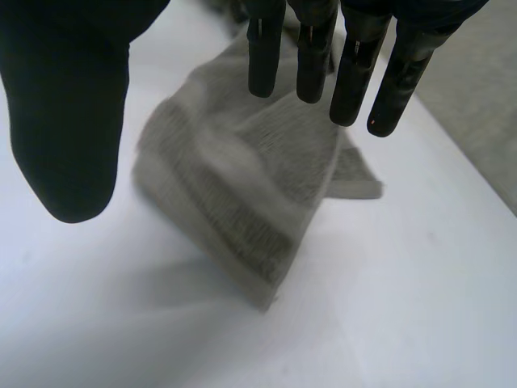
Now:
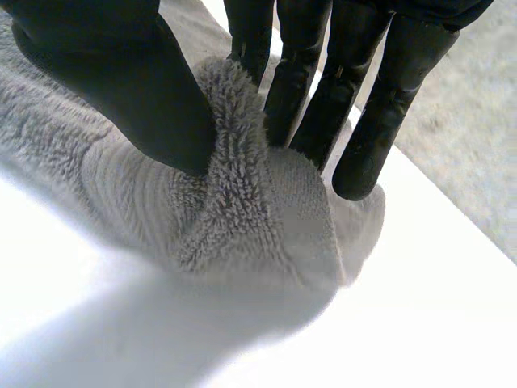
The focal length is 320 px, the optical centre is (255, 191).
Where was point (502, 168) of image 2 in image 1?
out of view
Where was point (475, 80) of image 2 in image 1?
out of view
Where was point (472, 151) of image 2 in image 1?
out of view
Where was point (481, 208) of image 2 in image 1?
out of view
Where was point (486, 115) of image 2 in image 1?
out of view
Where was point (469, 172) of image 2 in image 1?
out of view
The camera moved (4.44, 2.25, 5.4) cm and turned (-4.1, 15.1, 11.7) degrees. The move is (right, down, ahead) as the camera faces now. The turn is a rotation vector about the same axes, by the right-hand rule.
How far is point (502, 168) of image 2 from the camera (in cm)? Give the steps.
Match in image 1: out of view, so can't triangulate
Depth by eye: about 52.2 cm
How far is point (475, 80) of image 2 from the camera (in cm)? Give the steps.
Match in image 1: out of view, so can't triangulate
Depth by eye: about 52.4 cm
